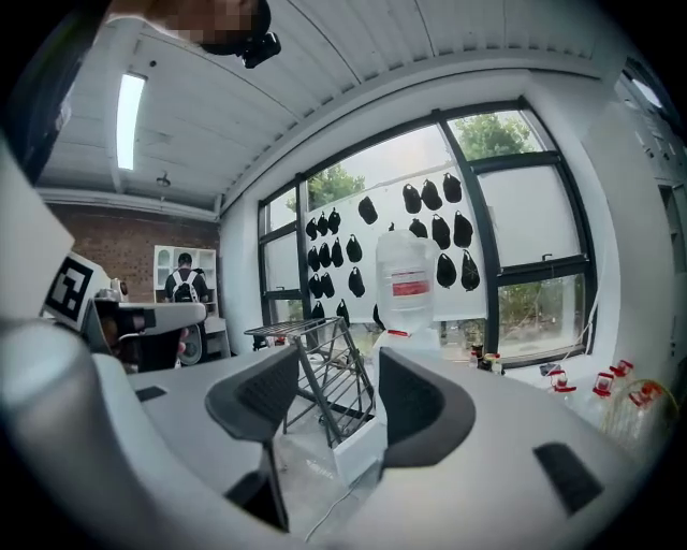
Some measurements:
depth of the bottle at (408, 283)
In centimeters, please. Tell me briefly.
Roughly 66.4 cm.
How far from the camera would you say the spot at (421, 320) is? In centimeters, please. Tell me briefly.
Somewhere near 65.9 cm.
So which is further, the spot at (435, 284) or the spot at (494, 284)? Tell me briefly.
The spot at (435, 284), by depth.
Depth to the spot at (487, 272), please. In centimeters, please. Tell me briefly.
About 87.9 cm from the camera.
Please verify whether the lens is less than 100 cm from the spot at (245, 133).
no
Say how far the bottle at (408, 283) is from the spot at (421, 320). In centimeters, please. Tell me briefly.
Close to 17.9 cm.
